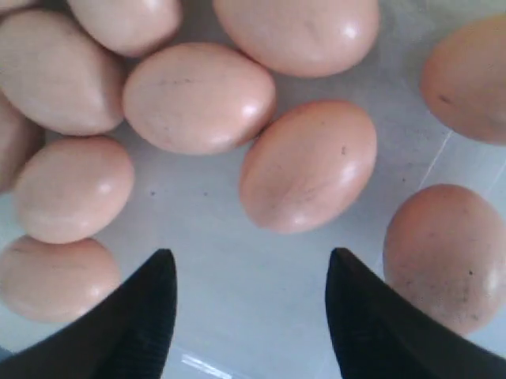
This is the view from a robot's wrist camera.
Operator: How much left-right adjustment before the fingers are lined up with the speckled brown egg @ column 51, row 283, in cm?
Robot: Close to 8.6 centimeters to the left.
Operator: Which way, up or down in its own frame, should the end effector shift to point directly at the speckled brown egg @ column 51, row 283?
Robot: Shift down.
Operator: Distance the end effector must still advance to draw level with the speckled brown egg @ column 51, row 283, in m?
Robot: Something like 0.044 meters.
